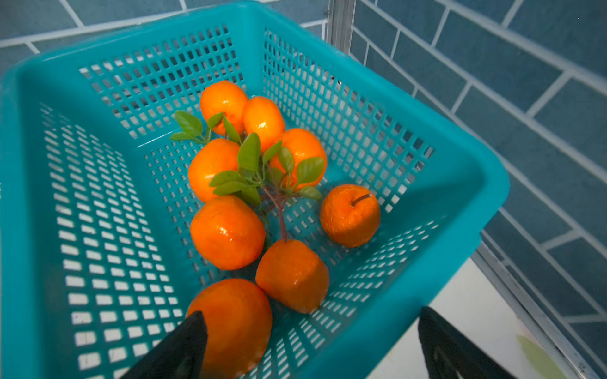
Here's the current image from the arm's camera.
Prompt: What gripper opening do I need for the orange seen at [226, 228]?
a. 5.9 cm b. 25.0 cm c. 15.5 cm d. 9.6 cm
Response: a

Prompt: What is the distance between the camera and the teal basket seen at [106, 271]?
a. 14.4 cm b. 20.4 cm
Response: a

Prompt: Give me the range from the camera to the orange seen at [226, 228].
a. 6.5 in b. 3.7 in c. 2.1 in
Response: a

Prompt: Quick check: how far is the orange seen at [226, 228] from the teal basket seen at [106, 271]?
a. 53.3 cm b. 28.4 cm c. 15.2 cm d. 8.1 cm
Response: d

